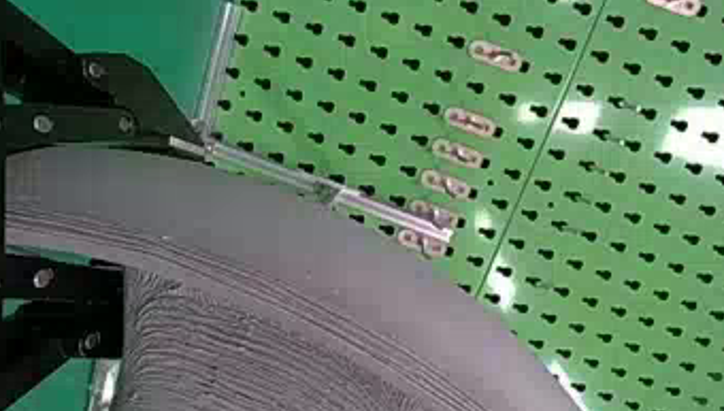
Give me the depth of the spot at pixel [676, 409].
About 74.3 centimeters
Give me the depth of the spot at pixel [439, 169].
About 69.5 centimeters
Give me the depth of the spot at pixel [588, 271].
About 70.6 centimeters
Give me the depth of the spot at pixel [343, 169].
About 71.2 centimeters
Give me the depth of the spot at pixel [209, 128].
About 71.2 centimeters
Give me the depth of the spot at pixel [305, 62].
About 69.2 centimeters
